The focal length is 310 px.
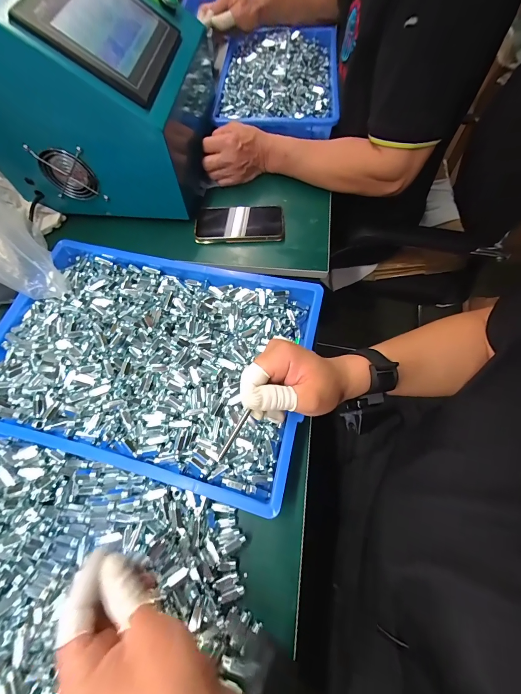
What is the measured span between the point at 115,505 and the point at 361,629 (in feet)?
1.072

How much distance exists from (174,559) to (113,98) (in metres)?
0.538

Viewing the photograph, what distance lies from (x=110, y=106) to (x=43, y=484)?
0.473 m

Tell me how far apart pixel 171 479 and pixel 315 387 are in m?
0.186

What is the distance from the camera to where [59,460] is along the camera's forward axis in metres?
0.371

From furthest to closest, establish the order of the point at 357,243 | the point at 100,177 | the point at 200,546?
the point at 357,243 → the point at 100,177 → the point at 200,546

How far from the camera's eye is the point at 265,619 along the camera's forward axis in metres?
0.320

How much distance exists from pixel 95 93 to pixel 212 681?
587 millimetres

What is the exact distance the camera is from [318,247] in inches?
20.42

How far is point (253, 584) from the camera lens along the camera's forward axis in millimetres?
334

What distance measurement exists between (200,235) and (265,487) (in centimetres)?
40.2

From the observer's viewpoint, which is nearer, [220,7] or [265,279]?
[265,279]

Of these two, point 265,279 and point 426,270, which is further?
point 426,270

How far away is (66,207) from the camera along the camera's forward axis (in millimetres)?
544

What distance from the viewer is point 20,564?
33.1cm

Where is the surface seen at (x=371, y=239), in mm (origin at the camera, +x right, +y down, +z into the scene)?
(250, -247, 698)

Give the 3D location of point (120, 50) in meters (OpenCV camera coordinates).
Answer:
(-0.182, -0.385, 0.382)

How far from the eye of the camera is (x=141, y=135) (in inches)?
16.03

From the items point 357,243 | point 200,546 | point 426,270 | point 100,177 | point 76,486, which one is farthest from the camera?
point 426,270

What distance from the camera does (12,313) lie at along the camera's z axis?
439 mm

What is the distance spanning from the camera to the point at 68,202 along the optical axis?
52.8 centimetres

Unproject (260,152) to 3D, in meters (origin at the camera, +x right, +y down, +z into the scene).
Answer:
(-0.001, -0.354, 0.546)

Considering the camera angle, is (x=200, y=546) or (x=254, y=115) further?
(x=254, y=115)
